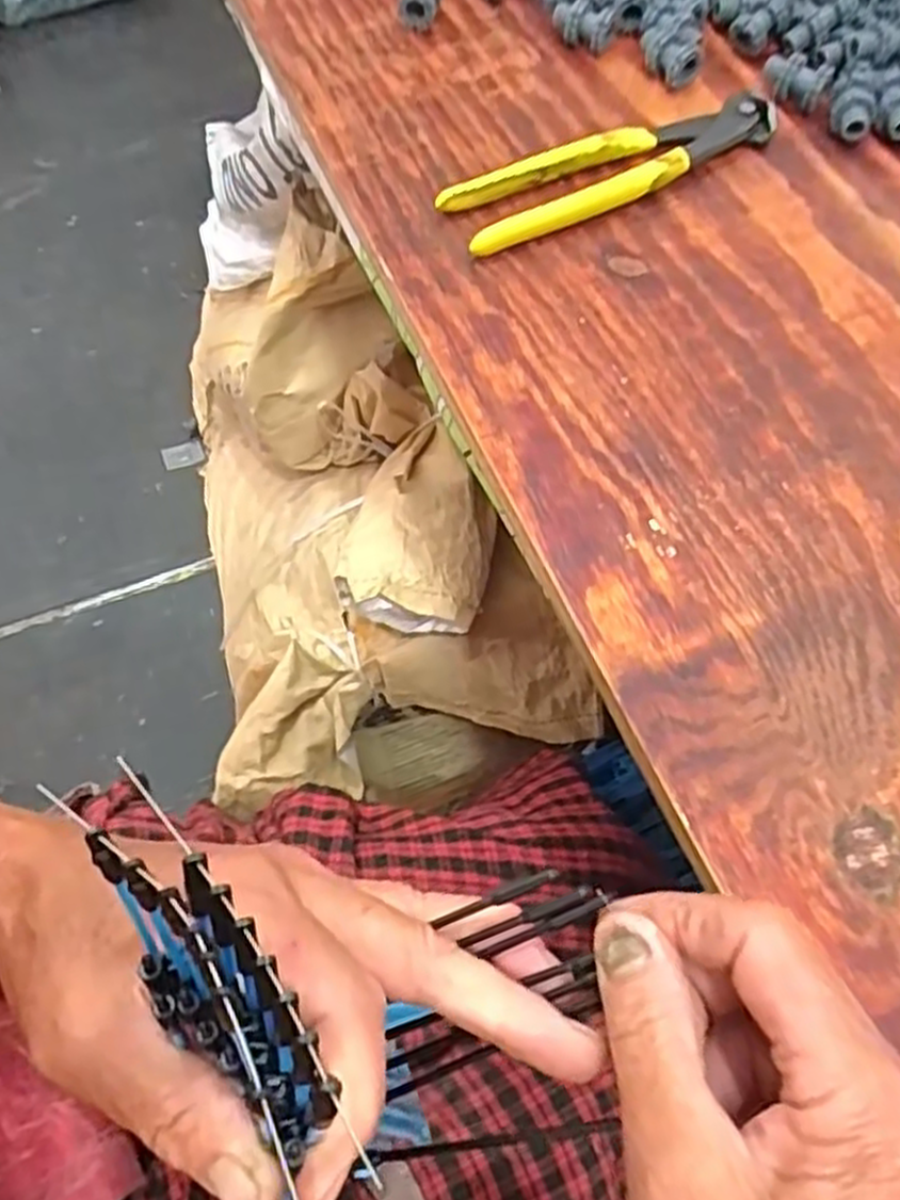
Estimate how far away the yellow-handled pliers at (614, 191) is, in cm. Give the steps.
Edges: (447, 213), (760, 96)
Physical size across the view: about 18.3 cm
Size in the image = sqrt((760 - 447)^2 + (213 - 96)^2) = 334 px
Focal length: about 840 px
Depth = focal length * physical size / size in the image = 840 * 18.3 / 334 = 46.0 cm
